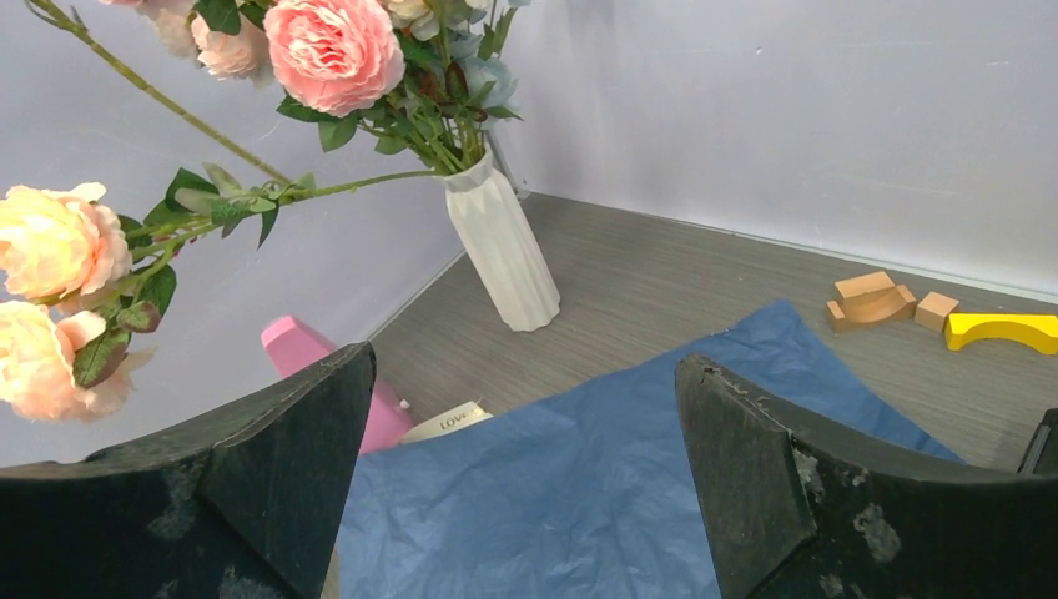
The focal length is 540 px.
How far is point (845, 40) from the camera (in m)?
0.49
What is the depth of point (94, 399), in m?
0.28
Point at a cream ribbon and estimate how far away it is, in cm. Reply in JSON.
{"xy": [444, 423], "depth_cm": 63.0}
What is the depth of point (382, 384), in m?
0.66
